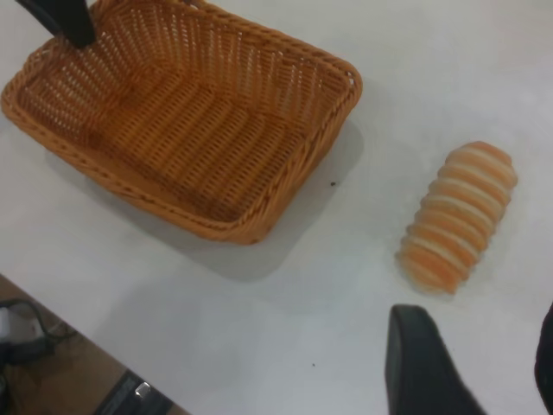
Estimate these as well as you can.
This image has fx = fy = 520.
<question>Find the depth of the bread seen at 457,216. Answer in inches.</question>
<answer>16.9</answer>
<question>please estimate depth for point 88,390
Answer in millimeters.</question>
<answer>1356</answer>
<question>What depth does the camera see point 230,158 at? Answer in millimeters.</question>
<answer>529</answer>
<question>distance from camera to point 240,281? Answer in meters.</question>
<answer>0.473</answer>
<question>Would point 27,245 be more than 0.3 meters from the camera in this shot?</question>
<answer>Yes.</answer>
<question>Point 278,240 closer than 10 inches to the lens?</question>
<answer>No.</answer>
